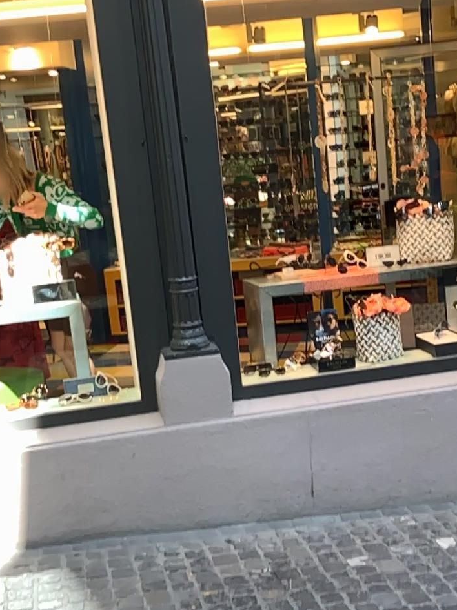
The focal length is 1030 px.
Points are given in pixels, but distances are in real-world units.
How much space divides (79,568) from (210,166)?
177 centimetres

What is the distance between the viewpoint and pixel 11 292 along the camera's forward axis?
511 cm

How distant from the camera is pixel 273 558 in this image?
4201 mm

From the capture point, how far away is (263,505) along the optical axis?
181 inches

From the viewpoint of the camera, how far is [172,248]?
4503 millimetres

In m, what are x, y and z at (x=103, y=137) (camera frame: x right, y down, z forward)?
(-0.51, -0.70, 4.41)

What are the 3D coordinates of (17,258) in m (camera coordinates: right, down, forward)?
(-1.01, -0.22, 5.10)

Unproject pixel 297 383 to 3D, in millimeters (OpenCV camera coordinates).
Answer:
(316, 362, 4722)

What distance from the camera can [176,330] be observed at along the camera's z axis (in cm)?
457

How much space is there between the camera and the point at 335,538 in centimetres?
436

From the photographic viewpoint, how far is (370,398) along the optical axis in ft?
15.1

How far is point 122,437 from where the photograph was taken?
4447 mm

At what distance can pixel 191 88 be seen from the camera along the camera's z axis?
4408mm
